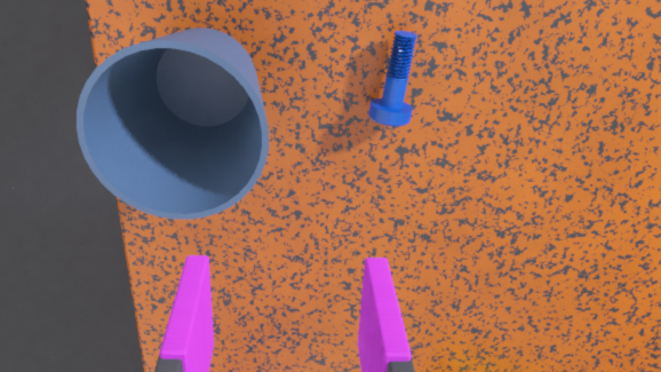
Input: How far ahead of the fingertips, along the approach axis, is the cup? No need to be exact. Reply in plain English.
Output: 191 millimetres more.
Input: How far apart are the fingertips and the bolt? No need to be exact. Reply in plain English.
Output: The bolt is 190 millimetres away.
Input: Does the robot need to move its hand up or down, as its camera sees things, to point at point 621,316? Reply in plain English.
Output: The answer is down.
